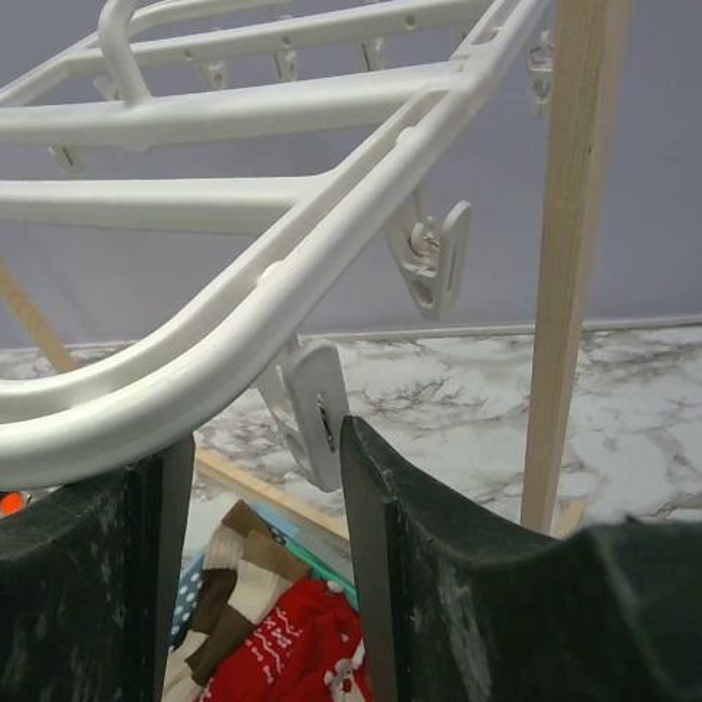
Q1. How much does the wrist need to advance for the fingertips to be even with the wooden post seen at x=591, y=25? In cm, please. Use a full sentence.
A1. The wooden post seen at x=591, y=25 lies ahead of the gripper tips, along the gripper axis, by 6.6 centimeters.

Q2. Side of the wooden post seen at x=591, y=25 with respect to the end effector: left or right? Use a full sentence.
A2. In this image, the wooden post seen at x=591, y=25 sits on the gripper's right.

